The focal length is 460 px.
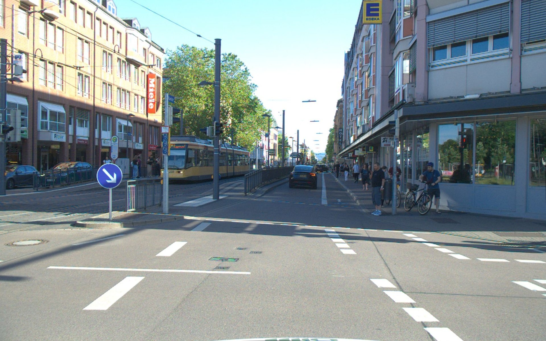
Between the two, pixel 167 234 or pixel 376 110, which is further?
pixel 376 110

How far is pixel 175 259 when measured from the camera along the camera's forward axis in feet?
25.0

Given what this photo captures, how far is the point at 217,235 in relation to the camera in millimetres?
10078

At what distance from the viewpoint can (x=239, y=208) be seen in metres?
16.1

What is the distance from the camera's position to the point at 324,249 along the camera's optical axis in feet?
29.2

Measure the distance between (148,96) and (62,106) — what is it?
20.0m

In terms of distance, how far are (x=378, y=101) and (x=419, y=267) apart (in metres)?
22.6

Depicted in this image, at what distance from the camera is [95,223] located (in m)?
10.8

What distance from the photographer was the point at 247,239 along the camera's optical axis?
9.62 metres

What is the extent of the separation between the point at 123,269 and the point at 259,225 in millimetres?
5437

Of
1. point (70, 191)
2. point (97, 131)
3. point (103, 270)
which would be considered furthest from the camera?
point (97, 131)

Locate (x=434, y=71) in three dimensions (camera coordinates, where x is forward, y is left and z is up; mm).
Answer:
(16755, -5743, 3345)

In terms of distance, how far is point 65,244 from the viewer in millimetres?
8583

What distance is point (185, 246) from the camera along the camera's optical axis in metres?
8.60

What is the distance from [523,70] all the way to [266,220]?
9.25m

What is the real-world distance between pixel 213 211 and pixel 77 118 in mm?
34820

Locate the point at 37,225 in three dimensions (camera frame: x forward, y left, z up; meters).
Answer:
(11.24, 5.88, -1.35)

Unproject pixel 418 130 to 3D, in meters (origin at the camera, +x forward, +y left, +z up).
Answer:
(20.46, -6.29, 1.60)

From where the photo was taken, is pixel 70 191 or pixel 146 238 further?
pixel 70 191

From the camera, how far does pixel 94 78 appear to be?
47191 mm

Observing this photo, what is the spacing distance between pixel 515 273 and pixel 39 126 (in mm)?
39380

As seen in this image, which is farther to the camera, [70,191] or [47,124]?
[47,124]

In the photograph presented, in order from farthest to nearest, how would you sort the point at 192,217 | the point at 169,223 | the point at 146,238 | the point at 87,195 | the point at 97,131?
the point at 97,131
the point at 87,195
the point at 192,217
the point at 169,223
the point at 146,238
